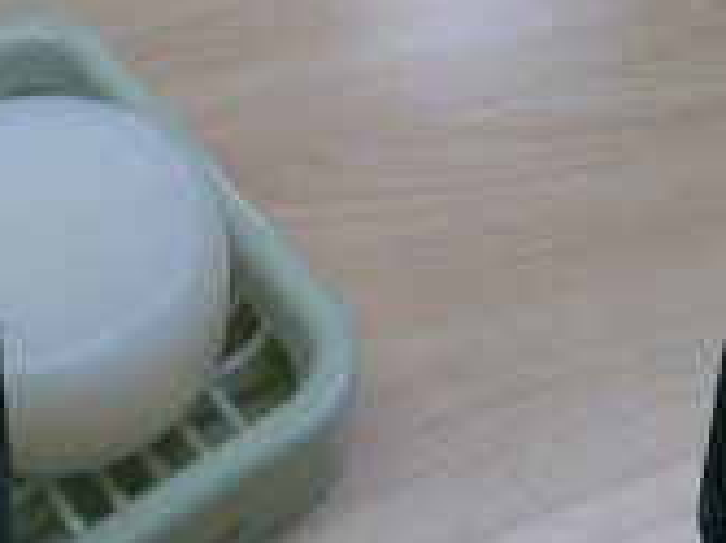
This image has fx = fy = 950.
Question: How much distance separates the camera from point column 423, row 284?
(1) 55 millimeters (2) 217 millimeters (3) 109 millimeters (4) 432 millimeters
Answer: 2

Question: Taking depth into account, what's the distance between the pale green slatted soap dish near column 306, row 406 and the round white soap bar near column 36, row 275?
(1) 98 millimeters (2) 50 millimeters
Answer: 2

Question: How much farther from the camera is point column 541, row 327 than point column 158, row 523?
(1) 34 millimeters (2) 99 millimeters (3) 69 millimeters (4) 49 millimeters
Answer: 3

Question: Give the depth of the round white soap bar near column 36, row 275 relative to the camera.
(1) 145 millimeters (2) 271 millimeters
Answer: 1

Question: Compute the depth of point column 697, row 475 in camera coordinates.
(1) 396 millimeters (2) 197 millimeters (3) 798 millimeters (4) 1607 millimeters
Answer: 2

